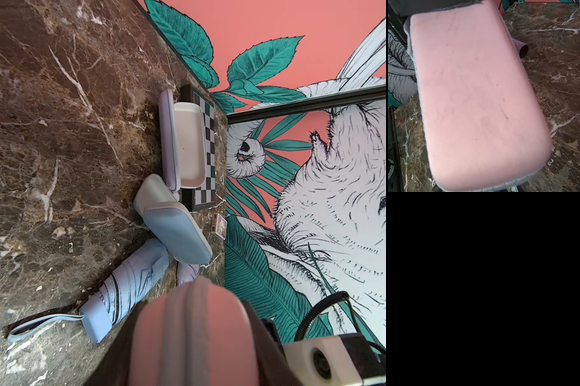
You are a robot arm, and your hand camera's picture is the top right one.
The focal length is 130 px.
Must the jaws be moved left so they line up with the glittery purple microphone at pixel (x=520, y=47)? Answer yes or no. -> No.
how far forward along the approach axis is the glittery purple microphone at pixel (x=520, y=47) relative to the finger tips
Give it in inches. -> Approximately 13.5 inches.
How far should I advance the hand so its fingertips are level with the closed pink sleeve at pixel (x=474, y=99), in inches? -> Approximately 0.4 inches.
